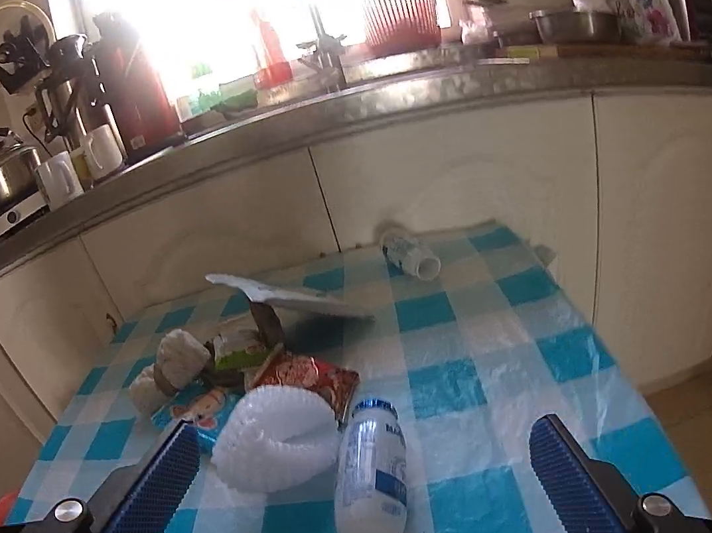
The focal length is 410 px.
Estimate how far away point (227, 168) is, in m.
0.501
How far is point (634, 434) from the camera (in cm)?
22.2
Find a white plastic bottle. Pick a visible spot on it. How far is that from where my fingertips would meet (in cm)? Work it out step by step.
Where the fingertips would meet: at (372, 421), depth ≈ 12.9 cm
White plastic bottle: at (371, 471), depth ≈ 21.2 cm
Ahead = object depth - fingertip depth = 21.2 - 12.9 = 8.3 cm
Right of the fingertips ≈ 0.0 cm
Down from the fingertips ≈ 5.3 cm
Straight-line distance = sqrt(ahead^2 + right^2 + down^2) = sqrt(8.3^2 + 0.0^2 + 5.3^2) = 9.8 cm
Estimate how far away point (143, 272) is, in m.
0.576
